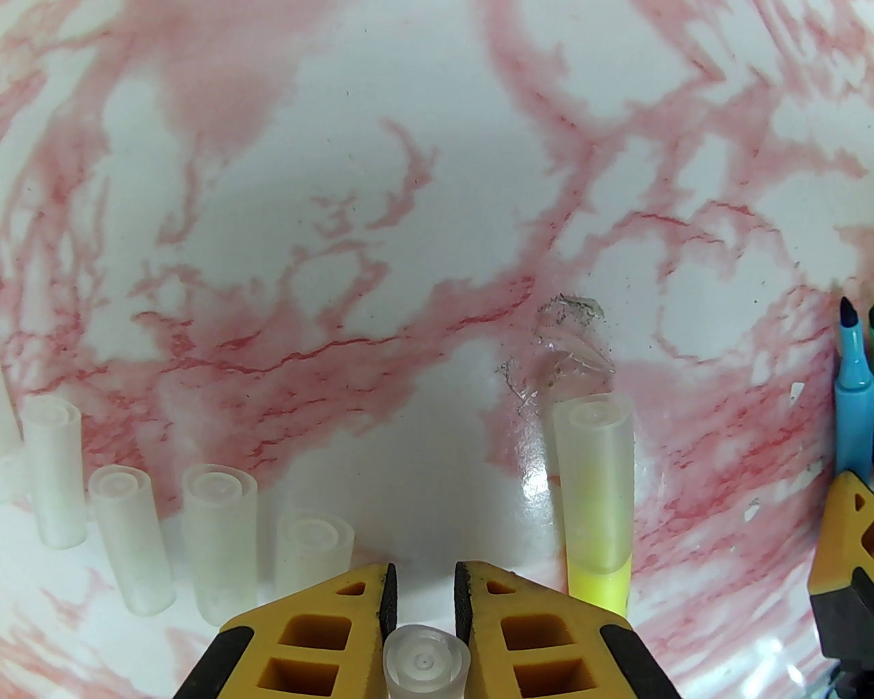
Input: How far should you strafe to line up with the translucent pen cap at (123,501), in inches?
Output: My estimate is 2.5 inches to the left.
